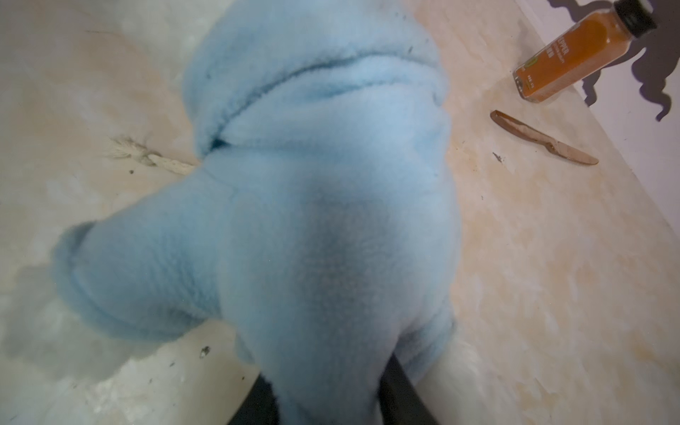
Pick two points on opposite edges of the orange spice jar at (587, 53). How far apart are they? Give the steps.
Real size: about 5.2 cm
Edges: (571, 27), (597, 69)
Apparent size = sqrt((597 - 571)^2 + (69 - 27)^2) = 49 px
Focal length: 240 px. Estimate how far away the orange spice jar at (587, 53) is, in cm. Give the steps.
Distance = focal length * real size / apparent size = 240 * 5.2 / 49 = 25.5 cm
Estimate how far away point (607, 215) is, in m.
0.31
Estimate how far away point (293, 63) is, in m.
0.07
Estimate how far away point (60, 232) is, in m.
0.11
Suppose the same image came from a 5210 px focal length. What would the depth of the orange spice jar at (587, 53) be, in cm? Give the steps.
Distance = focal length * real size / apparent size = 5210 * 5.2 / 49 = 552.9 cm
